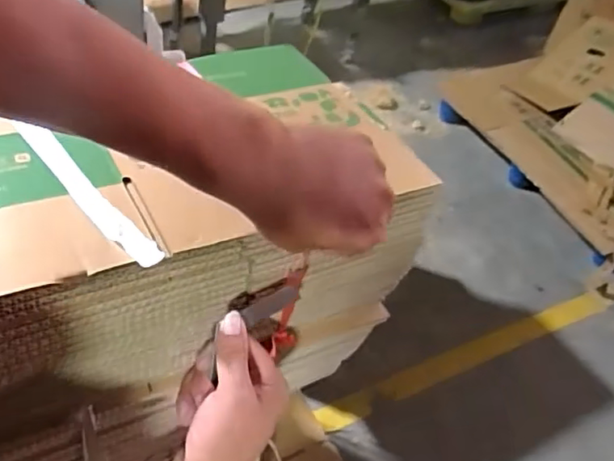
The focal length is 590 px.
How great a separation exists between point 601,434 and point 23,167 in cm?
153.9

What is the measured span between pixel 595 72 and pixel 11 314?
227.1 cm

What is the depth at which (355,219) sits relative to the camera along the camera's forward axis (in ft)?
1.214

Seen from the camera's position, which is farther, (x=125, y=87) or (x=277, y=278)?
(x=277, y=278)

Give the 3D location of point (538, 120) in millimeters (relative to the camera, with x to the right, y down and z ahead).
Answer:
(810, -387, 2196)

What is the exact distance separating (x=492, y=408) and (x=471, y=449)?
144 millimetres

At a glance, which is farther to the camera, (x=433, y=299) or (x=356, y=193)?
(x=433, y=299)

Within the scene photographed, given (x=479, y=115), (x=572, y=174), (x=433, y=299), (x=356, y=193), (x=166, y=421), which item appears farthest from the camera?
(x=479, y=115)

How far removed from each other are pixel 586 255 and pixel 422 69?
1.242m

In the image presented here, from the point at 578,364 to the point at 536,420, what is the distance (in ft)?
0.811

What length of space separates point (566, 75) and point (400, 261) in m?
1.960

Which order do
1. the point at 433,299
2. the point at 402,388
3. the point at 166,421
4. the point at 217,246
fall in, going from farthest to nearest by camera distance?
the point at 433,299 → the point at 402,388 → the point at 166,421 → the point at 217,246

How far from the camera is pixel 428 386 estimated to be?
1.585 m

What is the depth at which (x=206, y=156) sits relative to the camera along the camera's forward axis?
31.9 cm

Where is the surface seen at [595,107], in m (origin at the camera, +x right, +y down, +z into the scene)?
(0.974, -0.419, 2.138)

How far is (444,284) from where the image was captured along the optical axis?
1.868 m

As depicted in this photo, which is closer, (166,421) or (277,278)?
(277,278)

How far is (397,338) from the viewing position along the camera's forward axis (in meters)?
1.656

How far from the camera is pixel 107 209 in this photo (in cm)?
42.6

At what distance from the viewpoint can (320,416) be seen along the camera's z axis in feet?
4.885

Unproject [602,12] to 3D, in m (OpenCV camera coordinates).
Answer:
(1.091, -0.813, 2.348)

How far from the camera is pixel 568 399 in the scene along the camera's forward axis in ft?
5.360

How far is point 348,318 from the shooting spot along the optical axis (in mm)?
586
